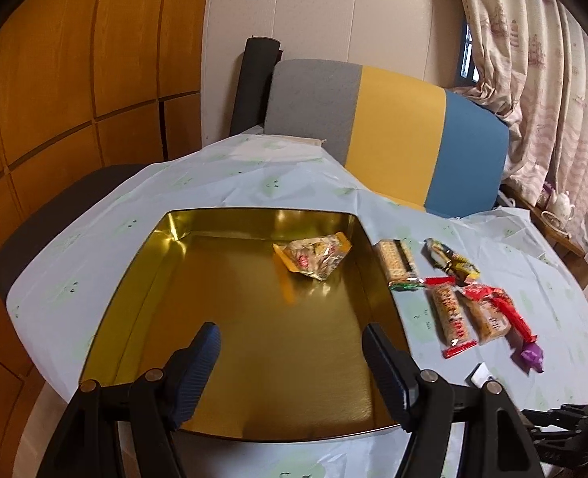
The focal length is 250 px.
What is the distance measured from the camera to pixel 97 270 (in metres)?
0.283

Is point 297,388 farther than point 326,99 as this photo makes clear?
No

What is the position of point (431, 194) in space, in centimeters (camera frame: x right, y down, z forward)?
(59.7, -20.1, 94.9)

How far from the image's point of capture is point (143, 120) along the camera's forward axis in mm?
837

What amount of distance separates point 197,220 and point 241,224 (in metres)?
0.069

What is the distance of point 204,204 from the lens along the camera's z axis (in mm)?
433

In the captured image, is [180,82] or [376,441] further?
[180,82]

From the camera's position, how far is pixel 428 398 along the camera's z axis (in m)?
0.058

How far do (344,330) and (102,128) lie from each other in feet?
3.224

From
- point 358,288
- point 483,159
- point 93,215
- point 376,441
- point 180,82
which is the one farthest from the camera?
point 180,82

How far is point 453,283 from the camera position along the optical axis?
29.6 cm

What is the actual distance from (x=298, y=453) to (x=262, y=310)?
0.514ft

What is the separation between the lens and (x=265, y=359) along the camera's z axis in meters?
0.218

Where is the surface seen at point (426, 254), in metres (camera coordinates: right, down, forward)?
(0.227, 0.022, 0.379)

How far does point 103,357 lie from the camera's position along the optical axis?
15.9 centimetres

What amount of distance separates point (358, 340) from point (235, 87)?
4.580 feet

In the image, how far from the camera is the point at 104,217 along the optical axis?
0.390 m

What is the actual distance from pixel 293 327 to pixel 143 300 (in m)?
0.183

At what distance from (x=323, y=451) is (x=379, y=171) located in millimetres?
1001

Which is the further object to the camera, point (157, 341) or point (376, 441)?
point (157, 341)

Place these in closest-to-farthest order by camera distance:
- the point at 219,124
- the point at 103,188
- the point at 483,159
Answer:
the point at 103,188 → the point at 483,159 → the point at 219,124

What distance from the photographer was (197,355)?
0.082m

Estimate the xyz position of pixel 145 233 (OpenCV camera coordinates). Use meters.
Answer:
(-0.248, -0.014, 0.361)
